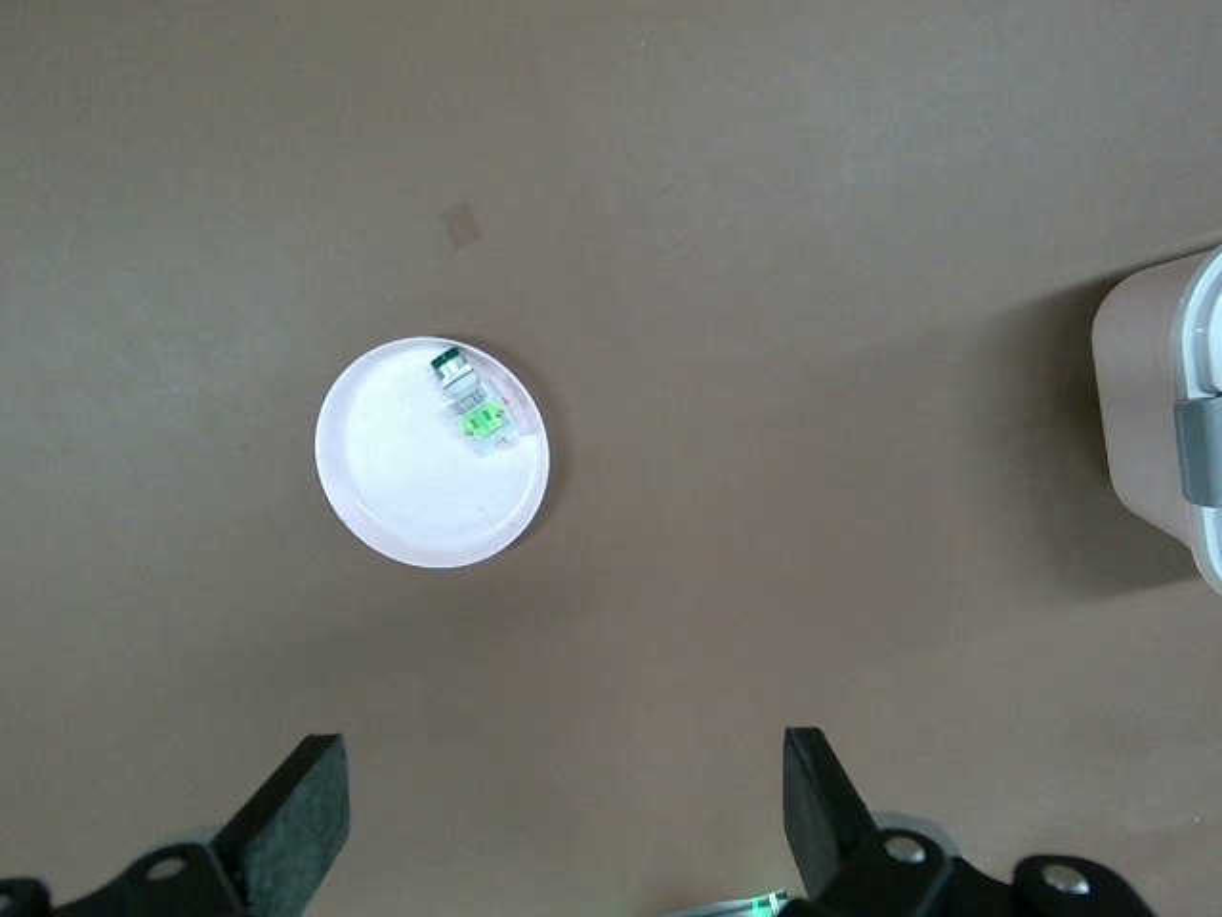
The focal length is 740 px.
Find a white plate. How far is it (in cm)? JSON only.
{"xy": [430, 501], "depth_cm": 60.5}
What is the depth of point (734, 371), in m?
0.58
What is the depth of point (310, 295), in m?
0.57
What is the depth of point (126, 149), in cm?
55.4
